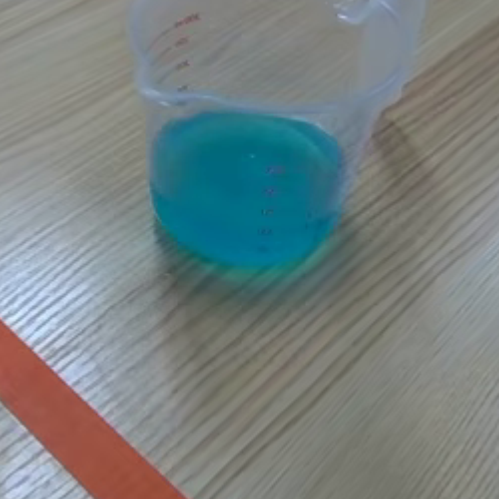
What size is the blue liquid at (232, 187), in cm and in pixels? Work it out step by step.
Physical size ≈ 6.9 cm
Edges: (151, 181), (340, 197)
Apparent size = √((340 - 151)² + (197 - 181)²) = 190 px
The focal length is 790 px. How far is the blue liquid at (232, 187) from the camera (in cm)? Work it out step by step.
Distance from the camera = focal length × physical size / apparent size = 790 × 6.9 / 190 = 28.7 cm
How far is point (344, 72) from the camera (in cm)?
31.0
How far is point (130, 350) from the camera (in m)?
0.272
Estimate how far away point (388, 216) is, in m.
0.322
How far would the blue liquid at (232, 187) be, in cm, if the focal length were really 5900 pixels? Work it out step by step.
Distance from the camera = focal length × physical size / apparent size = 5900 × 6.9 / 190 = 214.3 cm
